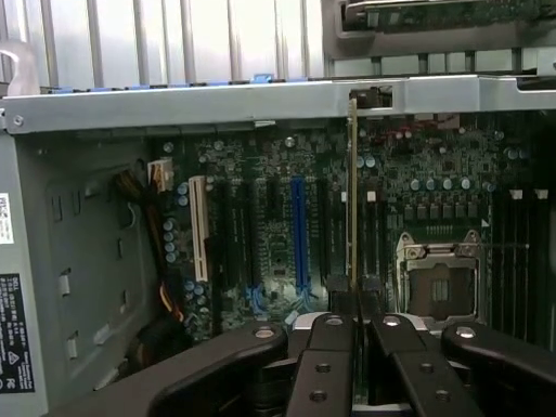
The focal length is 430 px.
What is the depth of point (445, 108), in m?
0.20
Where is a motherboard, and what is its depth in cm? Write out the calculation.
Location: (256, 200)
Opposite edges: (163, 238), (495, 212)
Span in pixels = √((495 - 163)² + (238 - 212)²) = 333 px
Real span ≈ 27.7 cm
Distance from the camera = focal length × real span / span in pixels = 430 × 27.7 / 333 = 35.8 cm
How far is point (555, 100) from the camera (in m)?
0.21
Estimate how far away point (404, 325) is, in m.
0.11
